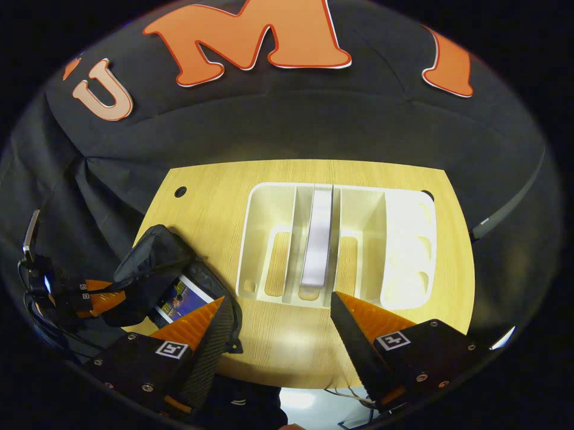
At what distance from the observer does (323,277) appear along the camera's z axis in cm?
20.2

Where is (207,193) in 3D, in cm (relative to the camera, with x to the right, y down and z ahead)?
(-26.9, -8.7, 61.6)

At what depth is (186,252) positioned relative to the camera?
0.448 meters

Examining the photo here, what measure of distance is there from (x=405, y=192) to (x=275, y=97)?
0.344 m

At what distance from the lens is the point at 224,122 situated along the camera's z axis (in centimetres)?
44.3

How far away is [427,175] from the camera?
1.687 feet

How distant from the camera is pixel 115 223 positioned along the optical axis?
0.686 metres

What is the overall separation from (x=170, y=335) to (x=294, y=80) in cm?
45.3

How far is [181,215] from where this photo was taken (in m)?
0.586

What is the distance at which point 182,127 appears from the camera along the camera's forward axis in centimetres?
45.1

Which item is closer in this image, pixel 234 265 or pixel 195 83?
pixel 195 83

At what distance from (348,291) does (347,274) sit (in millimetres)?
46

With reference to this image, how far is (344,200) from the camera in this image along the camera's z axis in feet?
1.164

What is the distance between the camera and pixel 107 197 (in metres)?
0.657

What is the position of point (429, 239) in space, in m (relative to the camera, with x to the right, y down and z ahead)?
(0.246, 0.045, 0.260)

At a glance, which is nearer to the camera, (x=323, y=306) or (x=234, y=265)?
(x=323, y=306)

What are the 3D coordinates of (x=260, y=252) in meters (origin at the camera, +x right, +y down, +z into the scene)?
(-0.059, 0.099, 0.432)

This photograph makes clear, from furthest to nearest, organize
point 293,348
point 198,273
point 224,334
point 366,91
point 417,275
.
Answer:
1. point 198,273
2. point 293,348
3. point 366,91
4. point 417,275
5. point 224,334

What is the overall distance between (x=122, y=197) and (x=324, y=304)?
3.609 ft

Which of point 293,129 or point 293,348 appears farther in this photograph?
point 293,129

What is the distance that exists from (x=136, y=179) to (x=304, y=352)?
1068mm

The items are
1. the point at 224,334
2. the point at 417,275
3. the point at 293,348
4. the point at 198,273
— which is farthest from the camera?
the point at 198,273

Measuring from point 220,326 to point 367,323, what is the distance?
92 mm
